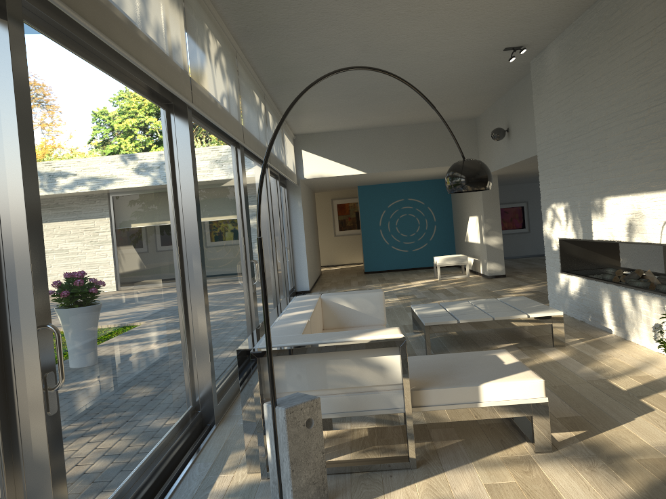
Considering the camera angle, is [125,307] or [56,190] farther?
[125,307]

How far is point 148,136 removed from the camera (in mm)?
3438

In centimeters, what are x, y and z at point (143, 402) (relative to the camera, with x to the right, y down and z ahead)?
(-95, 77, 304)

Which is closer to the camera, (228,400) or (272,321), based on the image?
(272,321)

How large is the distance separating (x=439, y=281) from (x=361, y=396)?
8.91 m

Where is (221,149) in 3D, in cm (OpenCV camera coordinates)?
(-93, -84, 500)

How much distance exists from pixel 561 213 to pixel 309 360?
4.68m

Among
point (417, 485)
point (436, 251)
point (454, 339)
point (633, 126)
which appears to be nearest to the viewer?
point (417, 485)

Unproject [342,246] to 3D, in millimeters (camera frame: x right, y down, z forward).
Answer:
(295, -86, 18794)

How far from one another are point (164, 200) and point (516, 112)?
21.2ft

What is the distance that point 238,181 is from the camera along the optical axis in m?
5.65

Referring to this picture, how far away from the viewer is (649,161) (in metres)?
4.71

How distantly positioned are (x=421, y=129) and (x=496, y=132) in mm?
2454

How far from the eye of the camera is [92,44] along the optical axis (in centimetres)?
264

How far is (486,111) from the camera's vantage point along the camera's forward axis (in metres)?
10.5

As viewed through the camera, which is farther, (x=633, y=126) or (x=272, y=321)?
(x=633, y=126)

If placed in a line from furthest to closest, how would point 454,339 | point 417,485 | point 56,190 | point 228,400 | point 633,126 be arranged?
point 454,339 > point 633,126 > point 228,400 > point 417,485 > point 56,190

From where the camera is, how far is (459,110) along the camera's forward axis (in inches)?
405

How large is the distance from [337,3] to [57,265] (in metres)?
3.52

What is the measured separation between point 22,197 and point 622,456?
286 centimetres

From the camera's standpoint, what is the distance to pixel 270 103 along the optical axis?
8.15m

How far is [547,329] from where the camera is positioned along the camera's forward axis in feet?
20.2

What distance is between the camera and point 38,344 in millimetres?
2007
